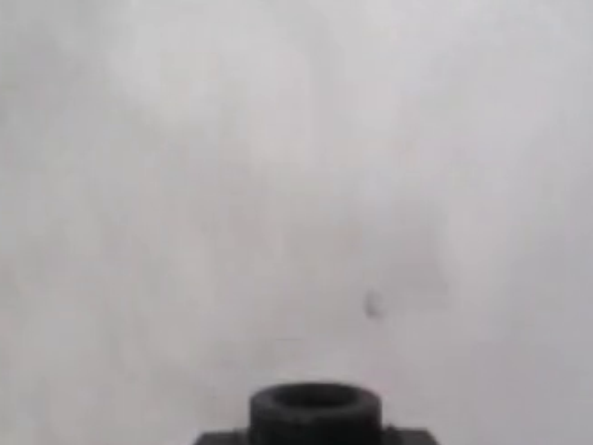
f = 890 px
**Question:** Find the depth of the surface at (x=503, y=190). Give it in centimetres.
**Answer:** 23.0 centimetres

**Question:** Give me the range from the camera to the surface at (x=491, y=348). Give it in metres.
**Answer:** 0.222 metres

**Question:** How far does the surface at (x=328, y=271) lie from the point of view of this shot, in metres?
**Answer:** 0.217 metres

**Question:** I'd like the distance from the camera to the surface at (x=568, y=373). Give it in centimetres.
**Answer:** 22.5 centimetres

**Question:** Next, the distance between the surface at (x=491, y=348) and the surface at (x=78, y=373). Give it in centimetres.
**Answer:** 10.0 centimetres

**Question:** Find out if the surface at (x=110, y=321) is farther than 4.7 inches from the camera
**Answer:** yes

